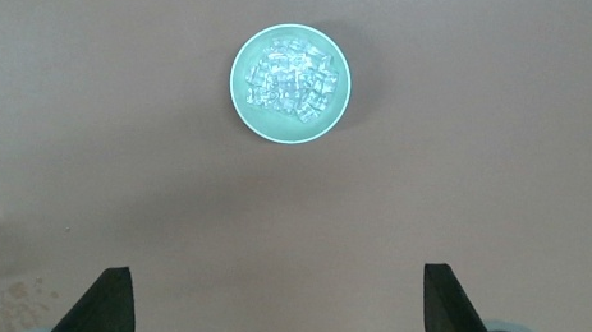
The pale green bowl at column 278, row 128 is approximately 13.4 centimeters in width.
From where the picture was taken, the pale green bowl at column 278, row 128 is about 57.9 centimeters away.
